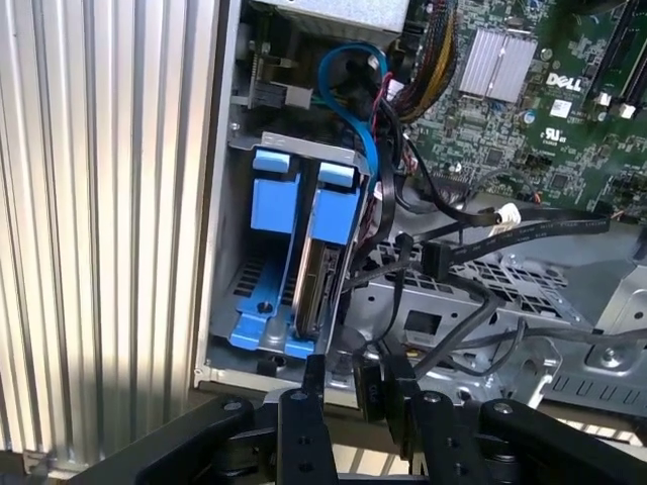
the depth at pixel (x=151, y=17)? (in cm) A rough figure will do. 31 centimetres
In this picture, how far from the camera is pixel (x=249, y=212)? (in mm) 272 millimetres
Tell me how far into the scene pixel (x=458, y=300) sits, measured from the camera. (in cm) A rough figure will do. 28 centimetres
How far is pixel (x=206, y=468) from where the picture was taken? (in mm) 98 millimetres
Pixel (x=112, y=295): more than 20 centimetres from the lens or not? Yep
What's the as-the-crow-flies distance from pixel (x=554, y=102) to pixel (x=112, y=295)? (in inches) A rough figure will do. 17 inches
